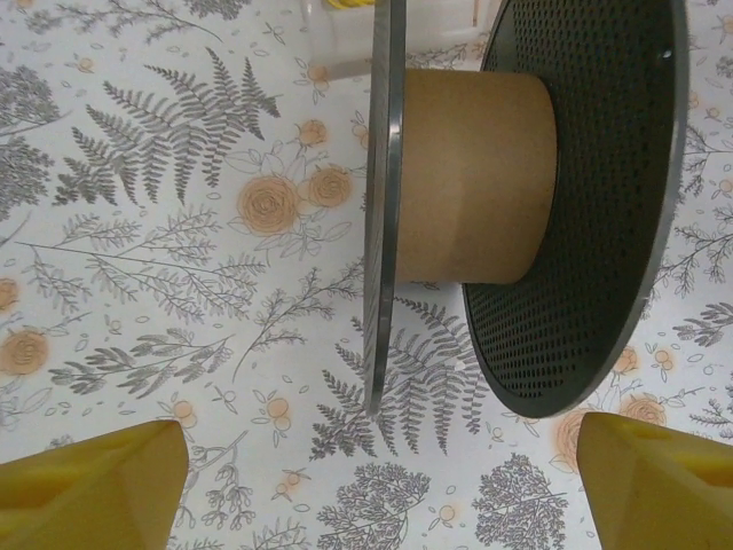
Depth to the spool at pixel x=475, y=172, please. (in inches) Answer: Roughly 6.0 inches from the viewpoint.
Less than 1 inch from the camera: is that where the spot at x=117, y=478 is? Return a boolean. Answer: False
The spool at pixel x=475, y=172 from the spot at x=198, y=201, distance in inches? Answer: I'd say 8.0 inches.
Find the distance between the spot at x=647, y=87 and the spot at x=304, y=448. (in inches) Answer: Approximately 9.8 inches.
Check which of the spot at x=304, y=448 and the spot at x=560, y=251 is farther from the camera. Answer: I think the spot at x=304, y=448.
I want to know how far the spot at x=647, y=87 is from the camera. (in inches) Answer: It's roughly 4.2 inches from the lens.
How far into the scene is the spot at x=198, y=201, counting from the camera in inches? Answer: About 11.5 inches.
What is the Euclidean distance between the spot at x=560, y=251 and the spot at x=117, y=478 in inches? Answer: It comes to 5.3 inches.
